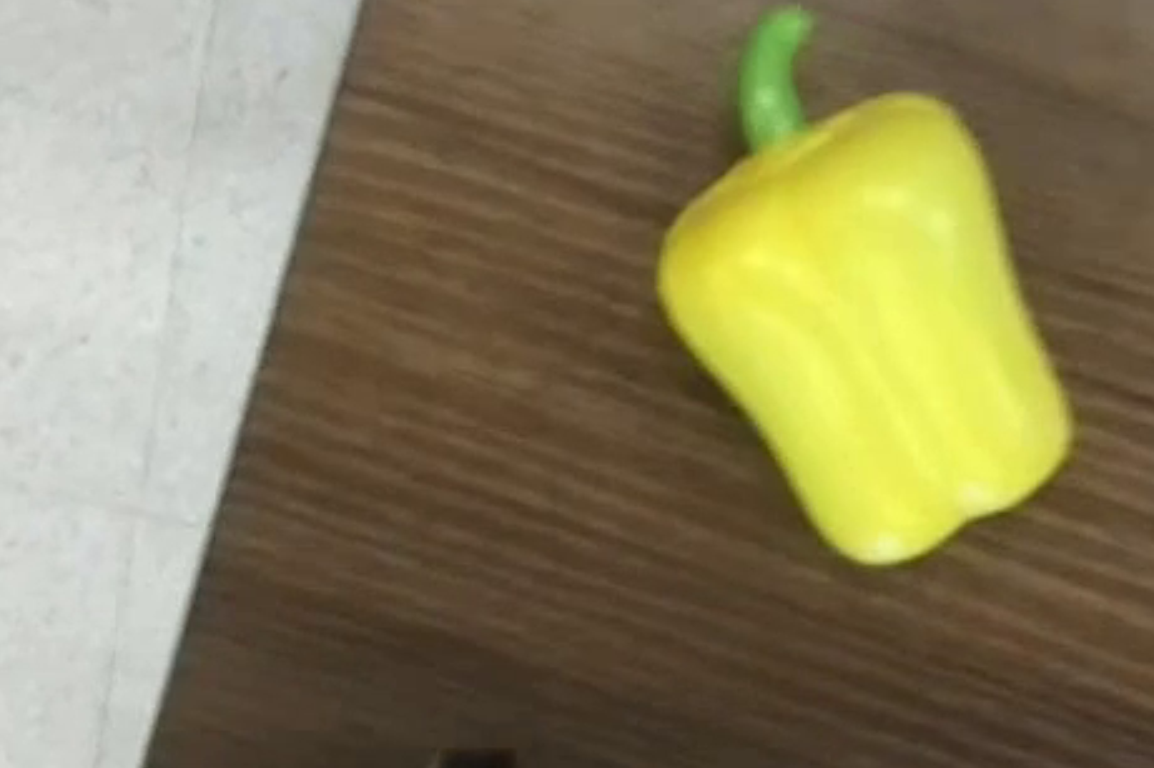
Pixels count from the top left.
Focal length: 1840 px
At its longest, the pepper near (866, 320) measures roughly 63 mm.
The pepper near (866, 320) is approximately 43 mm in width.
